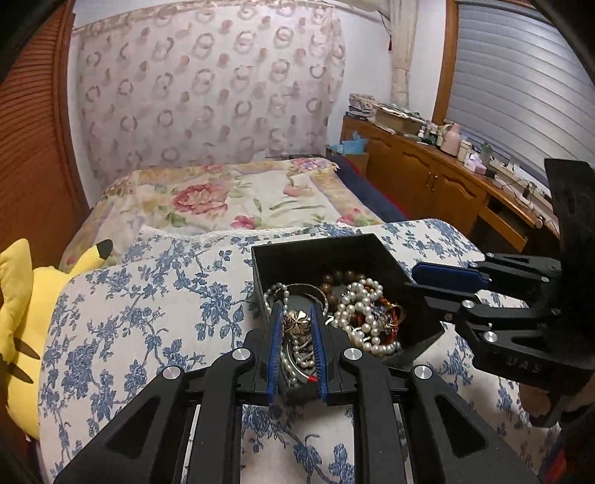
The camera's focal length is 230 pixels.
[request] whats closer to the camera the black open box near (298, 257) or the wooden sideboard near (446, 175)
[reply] Closer: the black open box
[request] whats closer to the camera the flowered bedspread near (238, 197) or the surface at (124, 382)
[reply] Closer: the surface at (124, 382)
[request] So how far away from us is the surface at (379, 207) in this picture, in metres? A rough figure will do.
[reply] It's roughly 0.99 m from the lens.
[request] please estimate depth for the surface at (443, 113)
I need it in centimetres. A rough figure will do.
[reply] That's 135 cm.
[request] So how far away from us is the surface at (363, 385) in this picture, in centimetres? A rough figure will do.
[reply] About 6 cm.
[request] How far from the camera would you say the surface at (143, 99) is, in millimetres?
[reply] Approximately 1171 mm.
